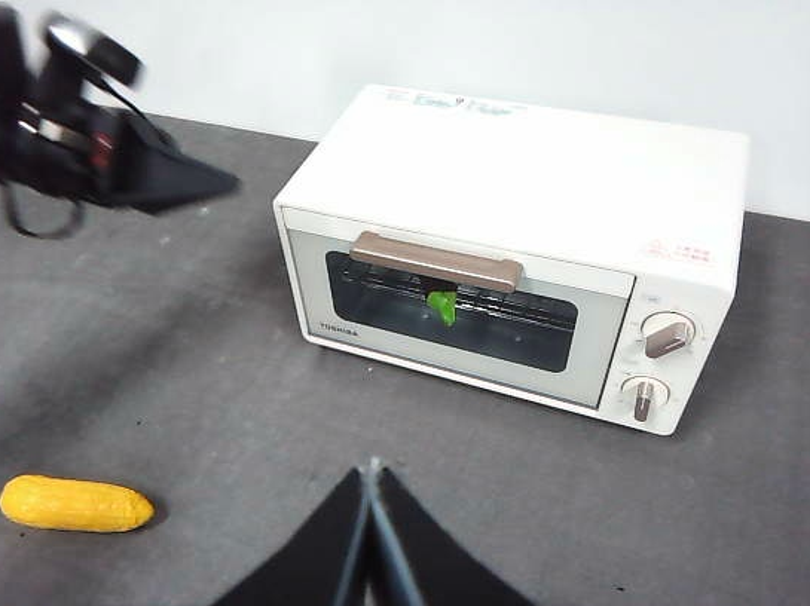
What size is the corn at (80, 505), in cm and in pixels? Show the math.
True size ≈ 12.7 cm
Endpoints: (1, 496), (153, 515)
Size in the image = √((153 − 1)² + (515 − 496)²) = 153 px
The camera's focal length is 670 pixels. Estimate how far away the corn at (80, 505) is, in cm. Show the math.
Depth = focal length × true size / size in the image = 670 × 12.7 / 153 = 55.6 cm
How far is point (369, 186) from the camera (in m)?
0.560
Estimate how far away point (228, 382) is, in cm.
68.9
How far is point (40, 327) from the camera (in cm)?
75.7
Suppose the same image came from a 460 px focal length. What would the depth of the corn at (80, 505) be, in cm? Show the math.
Depth = focal length × true size / size in the image = 460 × 12.7 / 153 = 38.2 cm
